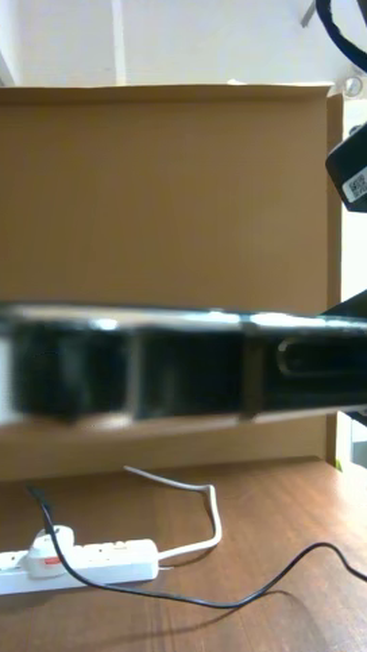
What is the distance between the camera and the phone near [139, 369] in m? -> 0.05 metres.
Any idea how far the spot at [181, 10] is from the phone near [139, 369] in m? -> 2.83 metres.
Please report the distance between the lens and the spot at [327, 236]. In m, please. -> 0.91 metres.
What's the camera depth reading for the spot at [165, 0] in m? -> 2.34 metres.
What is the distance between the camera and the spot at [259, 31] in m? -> 2.40 metres.
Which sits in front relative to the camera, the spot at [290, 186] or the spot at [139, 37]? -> The spot at [290, 186].
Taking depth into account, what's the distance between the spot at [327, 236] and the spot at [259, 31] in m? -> 2.04 metres.
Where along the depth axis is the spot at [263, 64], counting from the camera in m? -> 2.41 metres.
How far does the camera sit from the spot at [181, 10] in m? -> 2.35 metres.
